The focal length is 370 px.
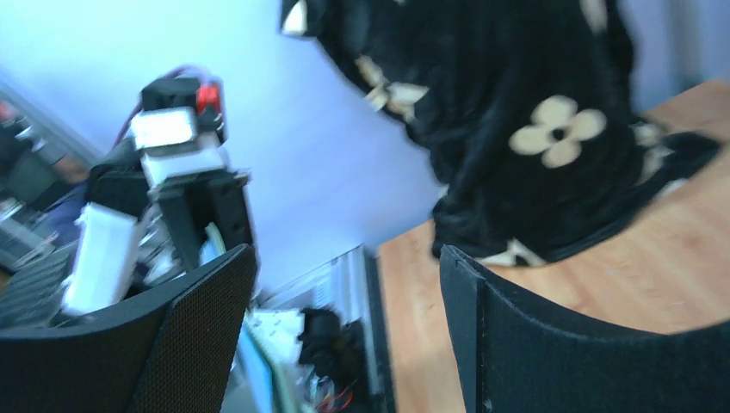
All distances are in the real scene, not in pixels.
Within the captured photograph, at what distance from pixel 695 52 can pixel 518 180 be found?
0.438 metres

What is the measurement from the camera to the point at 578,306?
508 mm

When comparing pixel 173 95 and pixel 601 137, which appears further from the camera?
pixel 601 137

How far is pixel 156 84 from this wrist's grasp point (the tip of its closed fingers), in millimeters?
291

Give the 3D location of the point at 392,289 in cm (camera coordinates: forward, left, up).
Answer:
(72.4, -6.1, -16.7)

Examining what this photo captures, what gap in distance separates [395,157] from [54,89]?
619 millimetres

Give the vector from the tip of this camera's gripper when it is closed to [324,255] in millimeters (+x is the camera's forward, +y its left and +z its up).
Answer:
(741, 84, -105)

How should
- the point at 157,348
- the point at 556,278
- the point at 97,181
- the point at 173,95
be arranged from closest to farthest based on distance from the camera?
the point at 157,348, the point at 173,95, the point at 97,181, the point at 556,278

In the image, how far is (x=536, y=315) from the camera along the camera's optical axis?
0.078m

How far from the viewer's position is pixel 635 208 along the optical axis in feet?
1.775

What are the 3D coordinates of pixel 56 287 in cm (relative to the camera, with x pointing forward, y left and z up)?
(61.7, 51.4, -14.1)

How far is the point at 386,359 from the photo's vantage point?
24.59 inches

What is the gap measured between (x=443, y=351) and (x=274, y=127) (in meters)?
0.492

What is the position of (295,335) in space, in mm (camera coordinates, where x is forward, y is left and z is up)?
(543, 97, -194)

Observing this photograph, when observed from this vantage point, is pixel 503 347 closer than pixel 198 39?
Yes

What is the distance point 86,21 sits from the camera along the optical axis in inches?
22.77

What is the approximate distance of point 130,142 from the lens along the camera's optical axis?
1.255ft

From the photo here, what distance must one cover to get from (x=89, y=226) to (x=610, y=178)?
65.6 centimetres

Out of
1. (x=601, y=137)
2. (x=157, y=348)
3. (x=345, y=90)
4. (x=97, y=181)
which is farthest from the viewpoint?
(x=345, y=90)

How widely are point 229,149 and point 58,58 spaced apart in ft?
0.983

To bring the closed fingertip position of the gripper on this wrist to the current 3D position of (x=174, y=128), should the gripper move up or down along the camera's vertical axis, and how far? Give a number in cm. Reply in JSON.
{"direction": "up", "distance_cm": 7.3}

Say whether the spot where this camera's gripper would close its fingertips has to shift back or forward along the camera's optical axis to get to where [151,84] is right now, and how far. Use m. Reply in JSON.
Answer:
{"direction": "forward", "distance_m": 0.187}

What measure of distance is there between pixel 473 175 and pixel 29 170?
2.290 ft

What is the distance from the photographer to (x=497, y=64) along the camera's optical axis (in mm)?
444

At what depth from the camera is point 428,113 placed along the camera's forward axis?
53.1 cm

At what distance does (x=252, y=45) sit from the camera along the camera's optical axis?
61.5 cm

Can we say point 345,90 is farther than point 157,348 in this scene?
Yes
